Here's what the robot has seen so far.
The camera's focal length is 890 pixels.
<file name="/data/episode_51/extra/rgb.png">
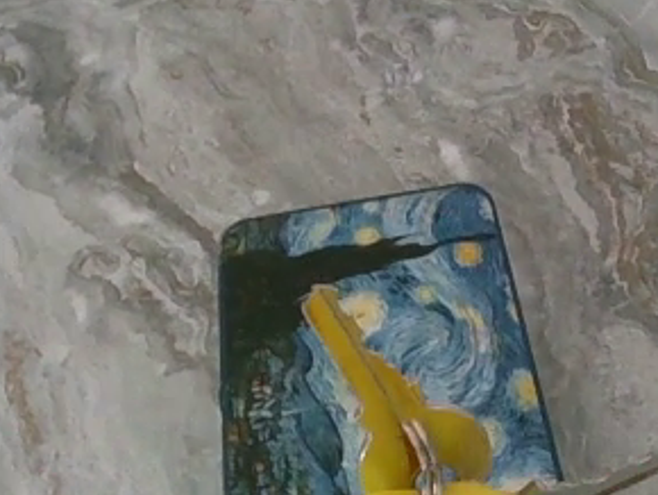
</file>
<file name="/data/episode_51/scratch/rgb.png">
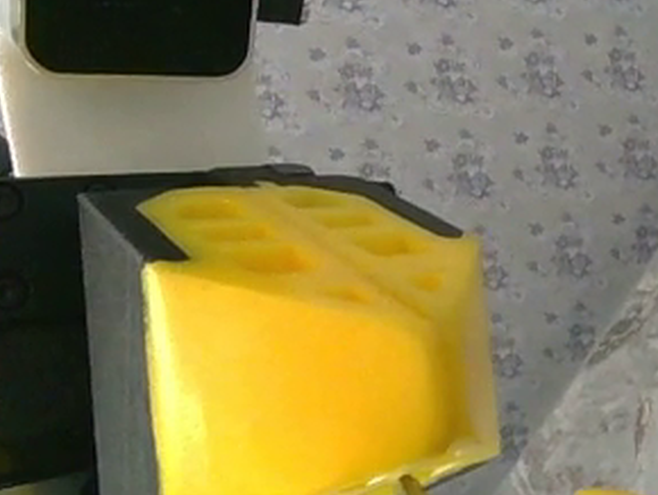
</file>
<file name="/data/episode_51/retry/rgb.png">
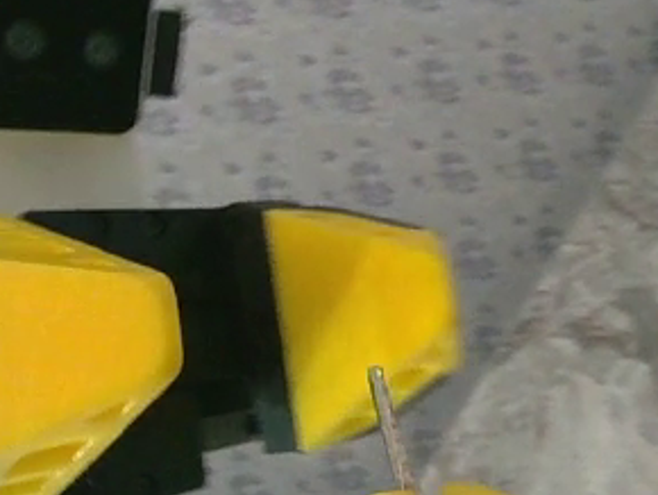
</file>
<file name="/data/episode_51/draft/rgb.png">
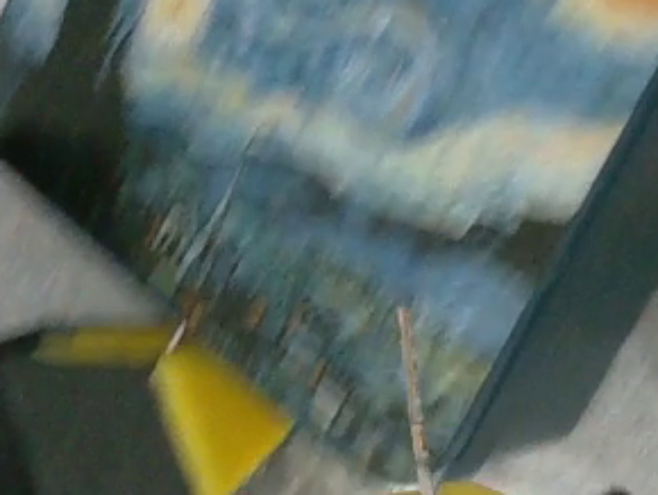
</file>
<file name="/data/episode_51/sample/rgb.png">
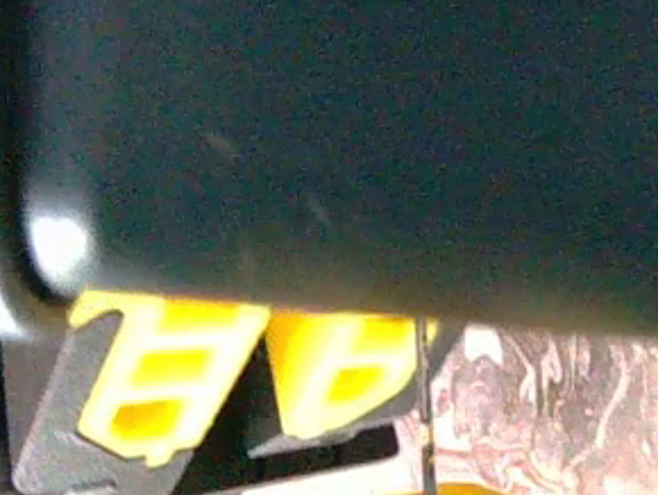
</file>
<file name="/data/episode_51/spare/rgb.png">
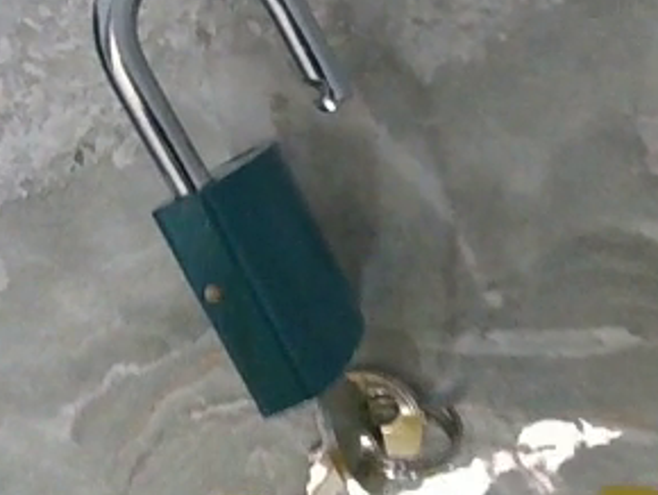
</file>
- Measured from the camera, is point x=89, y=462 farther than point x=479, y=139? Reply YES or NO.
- YES.
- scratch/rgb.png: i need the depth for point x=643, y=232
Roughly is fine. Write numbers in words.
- Eighty-four centimetres.
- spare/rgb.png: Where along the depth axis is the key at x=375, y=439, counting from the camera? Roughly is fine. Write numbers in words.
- Twelve centimetres.
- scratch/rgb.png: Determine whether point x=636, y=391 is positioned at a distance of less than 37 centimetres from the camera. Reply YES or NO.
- NO.
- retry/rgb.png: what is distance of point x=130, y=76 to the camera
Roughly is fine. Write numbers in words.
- Twenty-two centimetres.
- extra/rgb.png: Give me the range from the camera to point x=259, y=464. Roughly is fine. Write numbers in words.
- Thirty-six centimetres.
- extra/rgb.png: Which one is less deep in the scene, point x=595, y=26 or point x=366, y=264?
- Point x=366, y=264.
